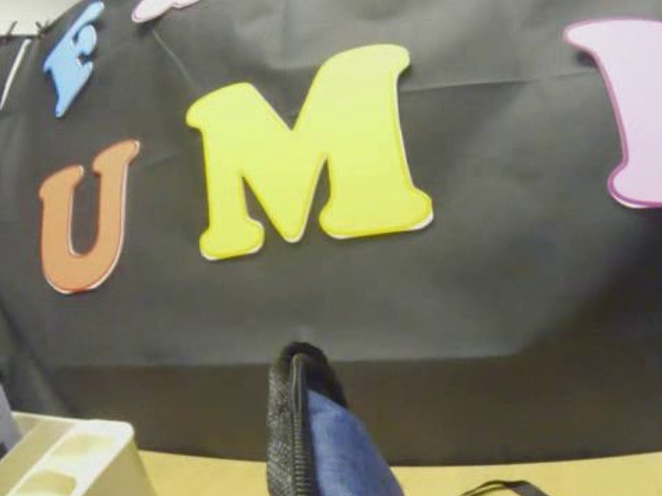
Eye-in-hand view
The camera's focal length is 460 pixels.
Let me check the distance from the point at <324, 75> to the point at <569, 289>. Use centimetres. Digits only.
48.3
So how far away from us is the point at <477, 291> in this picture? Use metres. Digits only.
0.547
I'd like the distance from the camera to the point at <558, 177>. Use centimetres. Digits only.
51.8
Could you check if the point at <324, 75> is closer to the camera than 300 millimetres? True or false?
false
